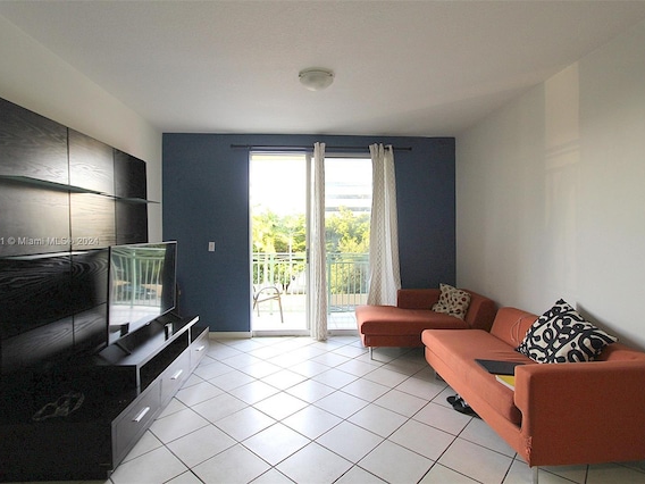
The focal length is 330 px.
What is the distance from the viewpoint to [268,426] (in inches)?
89.6

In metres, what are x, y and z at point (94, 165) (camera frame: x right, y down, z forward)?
(-1.73, -0.58, 2.47)

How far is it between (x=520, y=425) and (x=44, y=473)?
255 centimetres

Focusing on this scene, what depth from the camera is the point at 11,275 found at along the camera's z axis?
1707 mm

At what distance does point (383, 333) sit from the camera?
3369mm

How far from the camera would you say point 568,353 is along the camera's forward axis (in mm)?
2067

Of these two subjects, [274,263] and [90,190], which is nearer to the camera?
[90,190]

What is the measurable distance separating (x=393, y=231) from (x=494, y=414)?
2446 mm

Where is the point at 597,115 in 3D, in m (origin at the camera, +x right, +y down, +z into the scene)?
(1.85, -0.85, 2.26)

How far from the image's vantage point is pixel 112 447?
68.2 inches

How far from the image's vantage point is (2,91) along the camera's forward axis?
1800mm

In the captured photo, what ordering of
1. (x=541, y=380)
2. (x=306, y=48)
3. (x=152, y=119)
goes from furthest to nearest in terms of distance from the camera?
(x=152, y=119) → (x=306, y=48) → (x=541, y=380)

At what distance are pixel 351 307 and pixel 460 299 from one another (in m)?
1.47

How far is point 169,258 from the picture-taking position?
323cm

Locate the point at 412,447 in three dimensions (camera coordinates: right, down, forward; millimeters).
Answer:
(562, 1281, 2073)

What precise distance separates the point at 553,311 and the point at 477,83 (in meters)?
1.87

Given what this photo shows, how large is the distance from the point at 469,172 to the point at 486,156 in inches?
15.4

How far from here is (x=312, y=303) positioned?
4.15 metres

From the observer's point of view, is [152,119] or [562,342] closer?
[562,342]

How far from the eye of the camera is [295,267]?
5282 mm

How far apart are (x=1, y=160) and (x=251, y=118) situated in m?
2.25

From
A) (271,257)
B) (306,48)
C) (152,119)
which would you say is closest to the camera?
(306,48)

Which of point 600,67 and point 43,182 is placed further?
point 600,67
